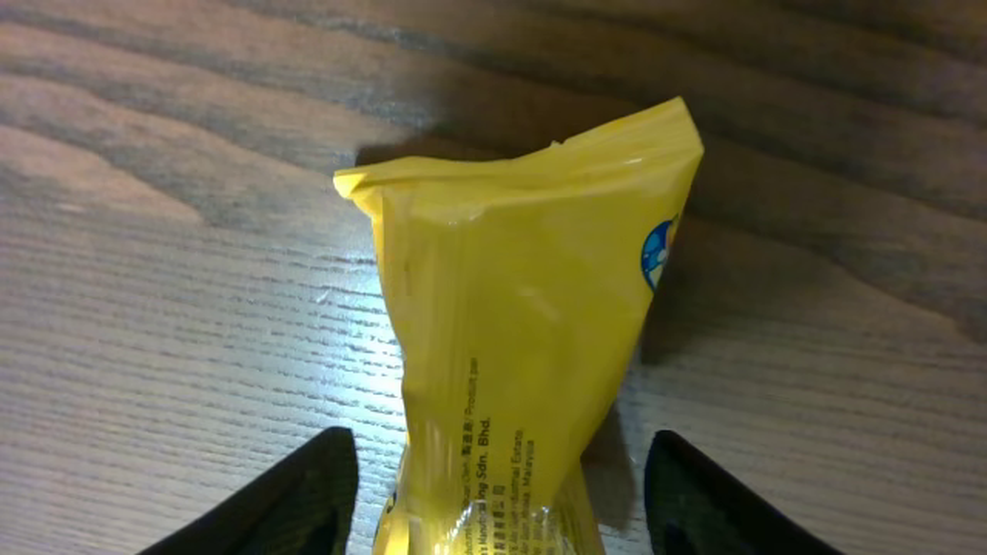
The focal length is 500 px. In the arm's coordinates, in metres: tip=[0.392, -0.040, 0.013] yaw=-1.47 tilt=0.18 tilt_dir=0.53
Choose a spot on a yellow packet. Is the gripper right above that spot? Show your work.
Yellow packet: at (522, 241)
Where the gripper would land: (492, 455)
Error right in the image: about 0.004 m
Error up in the image: about 0.044 m
Image right, in the arm's axes = (cos(yaw), sin(yaw)) = (cos(-1.47), sin(-1.47)) = (0.101, -0.995)
Image up, in the arm's axes = (-sin(yaw), cos(yaw)) = (0.995, 0.101)
Move = error right * image right + error up * image up = 0.004 * (0.101, -0.995) + 0.044 * (0.995, 0.101) = (0.044, 0.000) m
Target = tip + move = (0.392, -0.040) + (0.044, 0.000) = (0.436, -0.040) m
Length of the move = sqrt(0.044^2 + 0.000^2) = 0.044 m
Lined up (within 0.02 m)? 0.044 >= 0.02, so no
